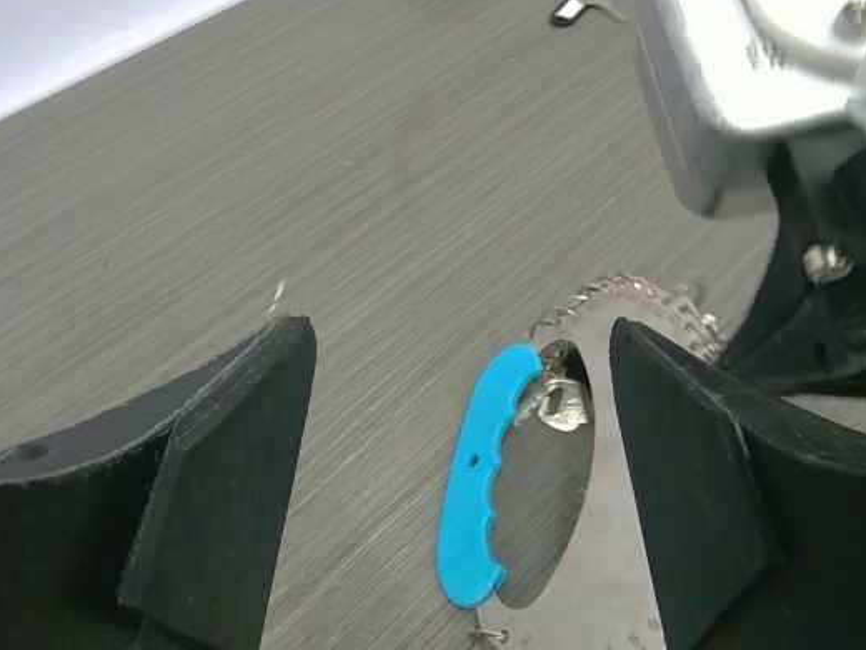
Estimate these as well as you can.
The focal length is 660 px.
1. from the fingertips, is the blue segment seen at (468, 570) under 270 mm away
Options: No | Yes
Yes
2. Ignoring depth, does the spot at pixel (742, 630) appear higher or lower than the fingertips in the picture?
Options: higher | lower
lower
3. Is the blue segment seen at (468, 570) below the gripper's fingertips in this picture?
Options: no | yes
yes
